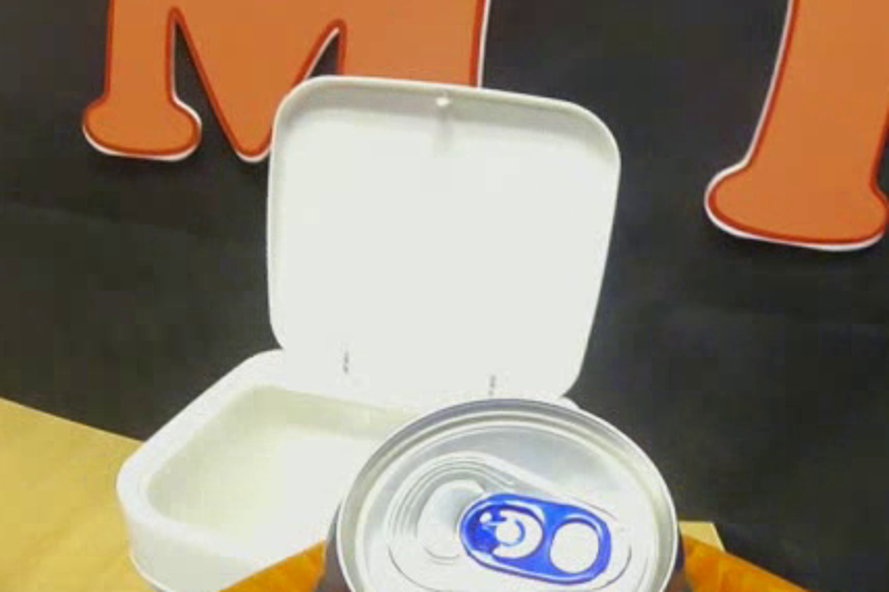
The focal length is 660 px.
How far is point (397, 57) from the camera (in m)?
0.429
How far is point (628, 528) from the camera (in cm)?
11.1
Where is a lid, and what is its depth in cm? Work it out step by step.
Pixel: (435, 181)
Endpoints: (268, 225), (603, 264)
Size in the image = √((603 − 268)² + (264 − 225)²) = 337 px
True size ≈ 18.8 cm
Distance = focal length × true size ÷ size in the image = 660 × 18.8 ÷ 337 = 36.8 cm
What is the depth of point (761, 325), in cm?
50.9
